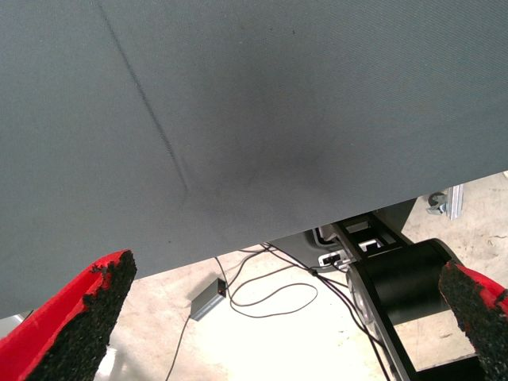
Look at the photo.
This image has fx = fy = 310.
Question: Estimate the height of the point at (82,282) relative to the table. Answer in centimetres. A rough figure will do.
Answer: 16 cm

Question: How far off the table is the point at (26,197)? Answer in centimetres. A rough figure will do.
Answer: 0 cm

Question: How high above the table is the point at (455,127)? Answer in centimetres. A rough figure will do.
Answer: 0 cm

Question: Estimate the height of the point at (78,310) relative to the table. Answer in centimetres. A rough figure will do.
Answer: 17 cm

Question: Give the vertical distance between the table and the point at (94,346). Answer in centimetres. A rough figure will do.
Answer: 17 cm

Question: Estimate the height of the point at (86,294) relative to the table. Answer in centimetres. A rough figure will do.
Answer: 16 cm

